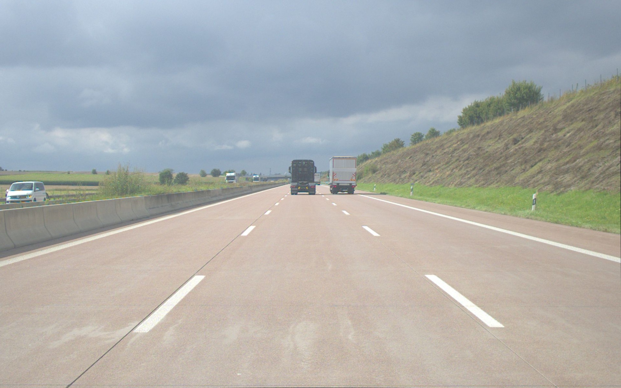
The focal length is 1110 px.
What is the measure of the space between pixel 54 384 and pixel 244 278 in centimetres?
850

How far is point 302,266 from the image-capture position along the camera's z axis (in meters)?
18.9

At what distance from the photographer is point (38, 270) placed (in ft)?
59.0

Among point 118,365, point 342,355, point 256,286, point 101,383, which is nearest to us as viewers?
point 101,383

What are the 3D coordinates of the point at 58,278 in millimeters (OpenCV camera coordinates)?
(-3710, 1302, 16437)

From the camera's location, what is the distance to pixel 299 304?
13.2m

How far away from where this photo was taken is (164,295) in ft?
46.7

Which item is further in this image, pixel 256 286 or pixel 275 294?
pixel 256 286

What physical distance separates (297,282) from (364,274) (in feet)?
5.34

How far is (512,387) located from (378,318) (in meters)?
3.92

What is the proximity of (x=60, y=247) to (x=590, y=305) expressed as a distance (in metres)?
13.4

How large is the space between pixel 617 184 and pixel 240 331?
4369 cm

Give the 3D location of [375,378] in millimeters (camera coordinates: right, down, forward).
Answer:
(512, 1423, 8422)

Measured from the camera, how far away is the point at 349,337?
10.6 metres

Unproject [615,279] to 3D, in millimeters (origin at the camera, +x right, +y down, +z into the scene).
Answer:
(4620, 1342, 16703)

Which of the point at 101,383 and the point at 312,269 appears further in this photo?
the point at 312,269

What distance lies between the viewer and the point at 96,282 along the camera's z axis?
1597 cm

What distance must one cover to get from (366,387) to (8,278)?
31.6ft

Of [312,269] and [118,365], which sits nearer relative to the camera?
[118,365]

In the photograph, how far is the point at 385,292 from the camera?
1477cm

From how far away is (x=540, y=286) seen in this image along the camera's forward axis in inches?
614

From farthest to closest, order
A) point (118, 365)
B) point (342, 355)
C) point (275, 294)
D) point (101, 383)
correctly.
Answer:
point (275, 294)
point (342, 355)
point (118, 365)
point (101, 383)

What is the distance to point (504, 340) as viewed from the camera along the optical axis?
10.4 meters
